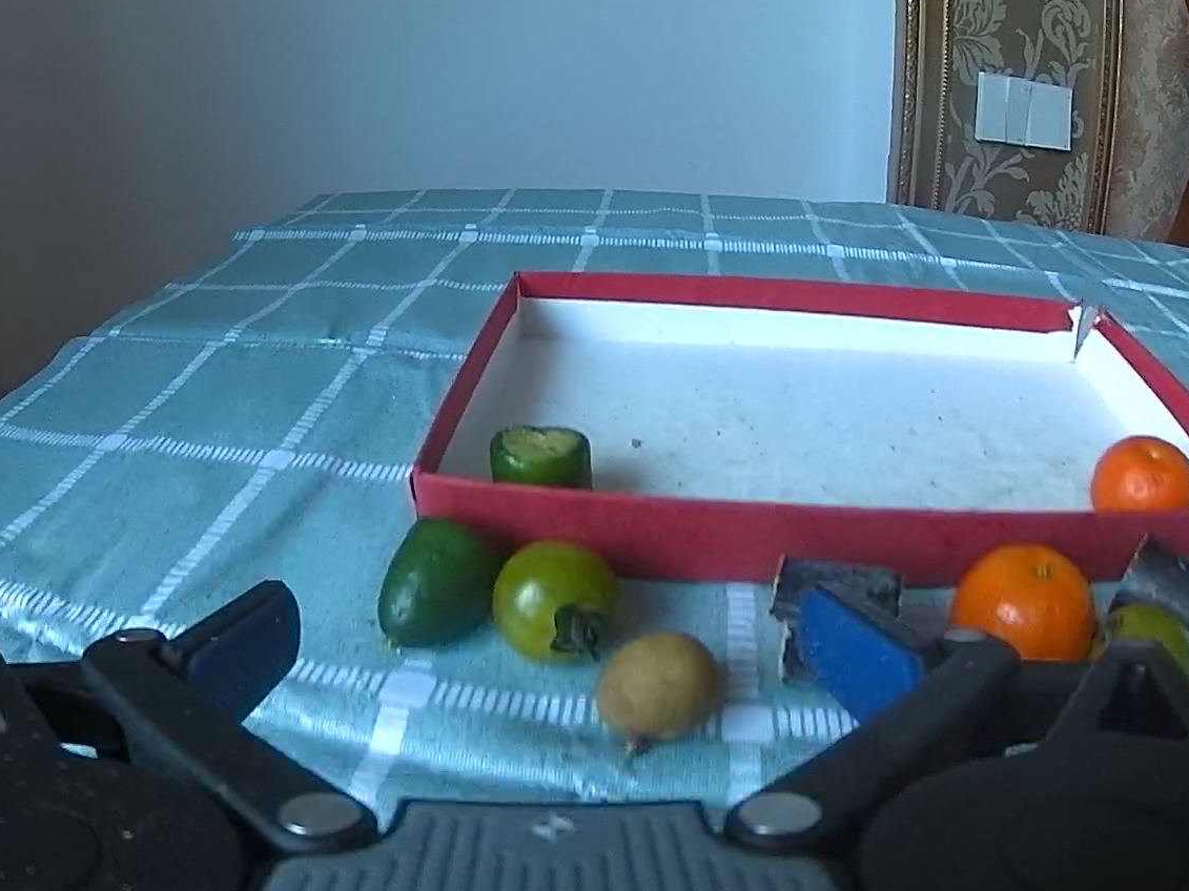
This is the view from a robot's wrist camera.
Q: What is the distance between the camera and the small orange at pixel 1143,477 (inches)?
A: About 8.6 inches.
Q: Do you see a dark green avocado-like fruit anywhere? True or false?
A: true
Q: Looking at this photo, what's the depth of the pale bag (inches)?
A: This image doesn't seem to have a pale bag in it.
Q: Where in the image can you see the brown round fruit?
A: 658,689
